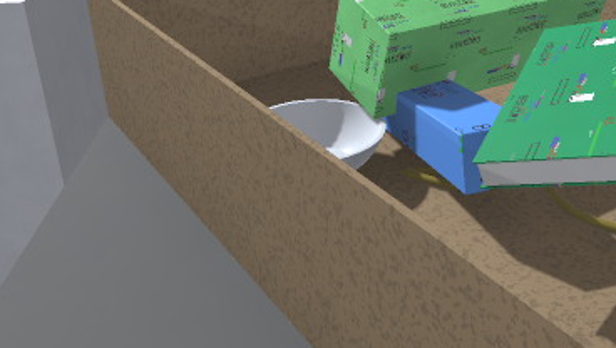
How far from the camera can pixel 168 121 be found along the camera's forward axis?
0.543 meters

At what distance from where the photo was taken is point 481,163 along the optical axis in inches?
16.70

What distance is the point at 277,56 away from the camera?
758 millimetres

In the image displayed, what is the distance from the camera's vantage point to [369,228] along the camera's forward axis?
0.326m

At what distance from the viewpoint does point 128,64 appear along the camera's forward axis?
1.954 feet

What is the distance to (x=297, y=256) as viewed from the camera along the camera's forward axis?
405 millimetres

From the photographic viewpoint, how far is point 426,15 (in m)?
0.551

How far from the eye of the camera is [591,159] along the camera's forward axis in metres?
0.394
